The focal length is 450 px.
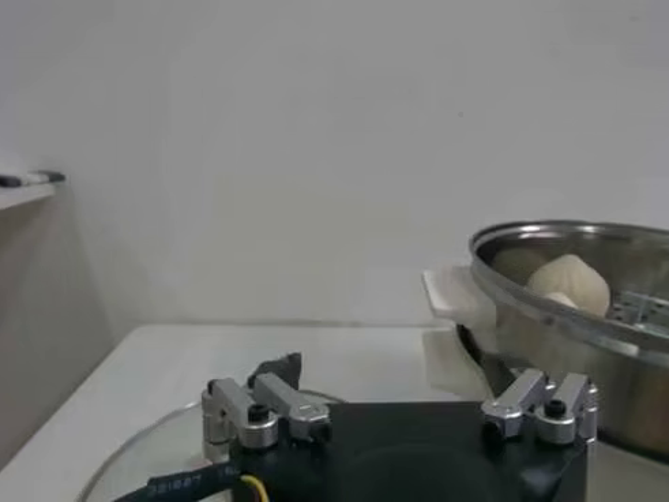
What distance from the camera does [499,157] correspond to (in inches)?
24.92

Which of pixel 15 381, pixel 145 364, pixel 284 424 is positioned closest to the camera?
pixel 284 424

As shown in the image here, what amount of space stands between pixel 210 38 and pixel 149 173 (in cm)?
20.2

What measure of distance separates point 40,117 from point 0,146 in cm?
7.2

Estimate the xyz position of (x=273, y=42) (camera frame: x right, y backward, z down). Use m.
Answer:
(-0.079, -0.598, -0.272)

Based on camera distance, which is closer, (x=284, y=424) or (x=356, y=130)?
(x=284, y=424)

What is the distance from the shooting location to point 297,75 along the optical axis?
0.61 m

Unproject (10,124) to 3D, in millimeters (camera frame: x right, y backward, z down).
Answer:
(-437, -637, -170)

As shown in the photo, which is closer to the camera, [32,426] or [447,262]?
[447,262]

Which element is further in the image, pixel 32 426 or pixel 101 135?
pixel 32 426

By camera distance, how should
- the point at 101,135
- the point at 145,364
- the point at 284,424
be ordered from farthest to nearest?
1. the point at 101,135
2. the point at 145,364
3. the point at 284,424

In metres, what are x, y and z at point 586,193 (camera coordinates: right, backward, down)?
(0.376, -0.644, -0.086)

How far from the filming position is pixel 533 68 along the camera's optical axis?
59.7cm

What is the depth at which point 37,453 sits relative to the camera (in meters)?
0.44

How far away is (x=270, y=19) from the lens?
23.23 inches

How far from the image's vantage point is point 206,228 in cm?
67.3

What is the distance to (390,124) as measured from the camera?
62.4 centimetres

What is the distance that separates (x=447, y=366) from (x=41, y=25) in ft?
2.12

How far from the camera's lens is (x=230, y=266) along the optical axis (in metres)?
0.69

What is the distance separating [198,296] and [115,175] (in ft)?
0.68

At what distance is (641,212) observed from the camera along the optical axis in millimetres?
650

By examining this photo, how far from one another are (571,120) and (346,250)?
37.1cm

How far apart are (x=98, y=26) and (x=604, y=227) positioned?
0.66 meters
